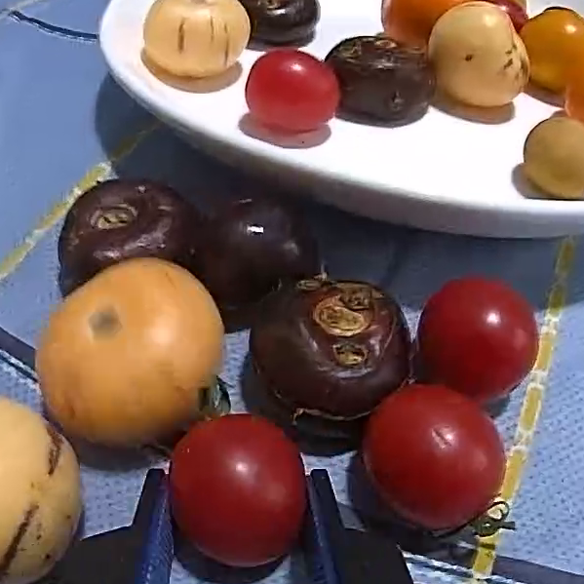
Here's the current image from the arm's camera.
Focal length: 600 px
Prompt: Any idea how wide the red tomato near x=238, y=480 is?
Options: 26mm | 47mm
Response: 26mm

